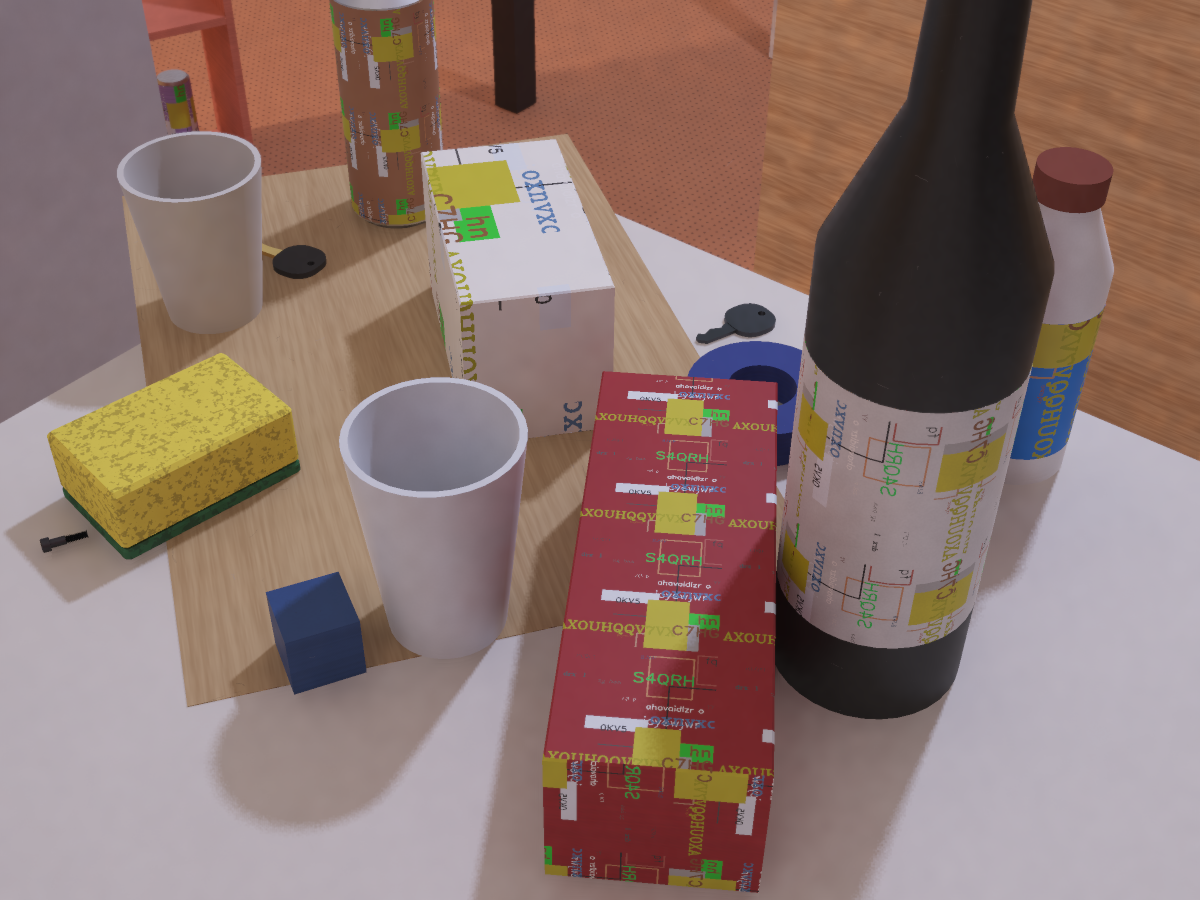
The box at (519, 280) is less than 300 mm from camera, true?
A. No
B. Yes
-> A.
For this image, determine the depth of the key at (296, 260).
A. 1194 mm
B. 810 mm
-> B.
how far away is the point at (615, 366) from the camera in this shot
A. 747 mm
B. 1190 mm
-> A.
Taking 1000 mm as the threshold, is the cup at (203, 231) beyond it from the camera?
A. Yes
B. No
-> B.
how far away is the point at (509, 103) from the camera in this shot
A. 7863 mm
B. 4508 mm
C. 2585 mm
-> C.
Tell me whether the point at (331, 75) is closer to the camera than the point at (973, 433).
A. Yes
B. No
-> B.
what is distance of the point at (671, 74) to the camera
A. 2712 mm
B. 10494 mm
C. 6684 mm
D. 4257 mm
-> A.
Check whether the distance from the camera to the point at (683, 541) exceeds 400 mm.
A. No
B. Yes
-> B.
